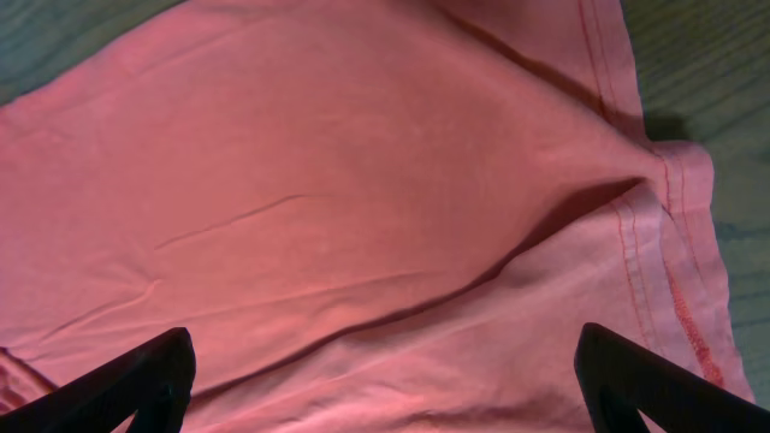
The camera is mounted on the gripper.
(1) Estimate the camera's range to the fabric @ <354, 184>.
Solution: Around 0.235 m.
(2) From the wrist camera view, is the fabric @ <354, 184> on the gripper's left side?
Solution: yes
